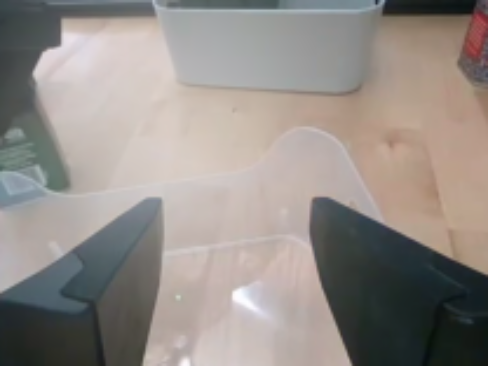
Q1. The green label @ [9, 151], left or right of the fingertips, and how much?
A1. 5.4 in left

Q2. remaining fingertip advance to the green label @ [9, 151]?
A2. roughly 6.8 in

